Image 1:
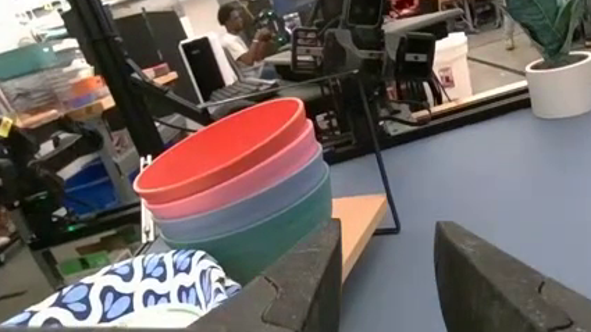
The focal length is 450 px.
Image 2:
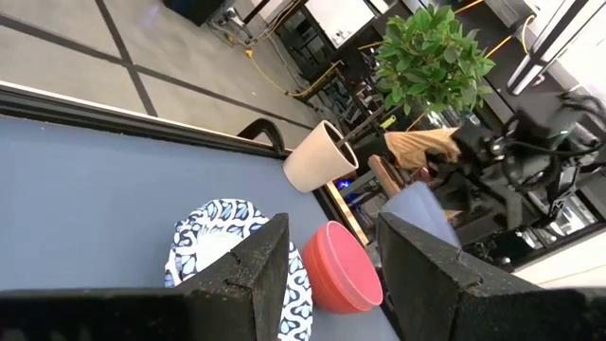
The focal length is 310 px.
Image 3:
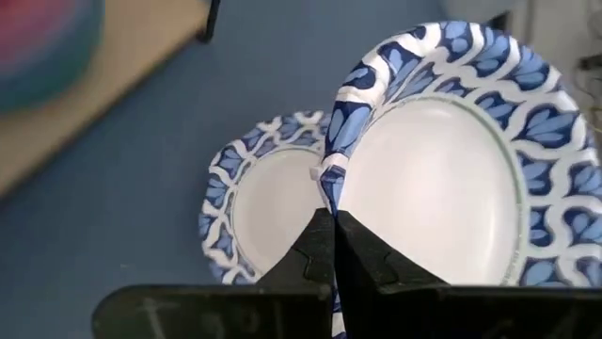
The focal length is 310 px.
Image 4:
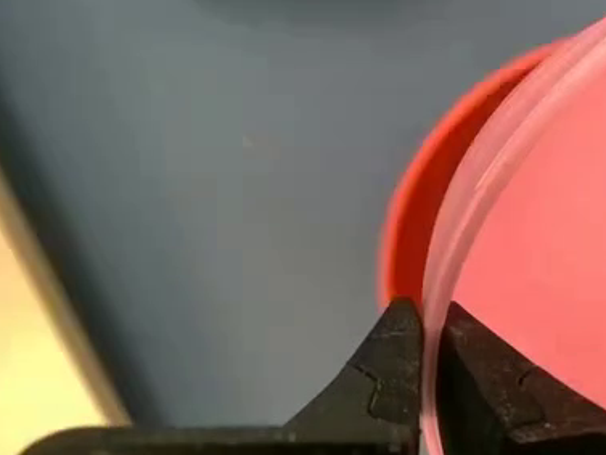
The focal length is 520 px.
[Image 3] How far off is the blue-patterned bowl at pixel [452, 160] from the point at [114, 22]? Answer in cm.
Roughly 26.2 centimetres

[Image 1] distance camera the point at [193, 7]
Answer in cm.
Roughly 421.1 centimetres

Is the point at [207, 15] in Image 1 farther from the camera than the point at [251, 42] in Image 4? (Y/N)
Y

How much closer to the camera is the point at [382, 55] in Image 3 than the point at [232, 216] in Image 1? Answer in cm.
21.0 centimetres

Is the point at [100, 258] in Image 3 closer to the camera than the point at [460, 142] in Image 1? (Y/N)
Y

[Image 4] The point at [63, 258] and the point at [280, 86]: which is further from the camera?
The point at [63, 258]

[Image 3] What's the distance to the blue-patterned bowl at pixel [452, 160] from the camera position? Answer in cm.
Roughly 16.3 centimetres

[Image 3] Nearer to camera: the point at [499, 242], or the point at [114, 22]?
The point at [499, 242]

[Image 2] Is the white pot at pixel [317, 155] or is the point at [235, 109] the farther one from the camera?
The point at [235, 109]

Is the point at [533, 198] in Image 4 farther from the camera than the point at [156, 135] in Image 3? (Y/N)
N

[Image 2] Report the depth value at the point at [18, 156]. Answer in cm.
Roughly 27.2 centimetres

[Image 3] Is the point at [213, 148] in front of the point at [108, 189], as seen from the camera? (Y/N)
N

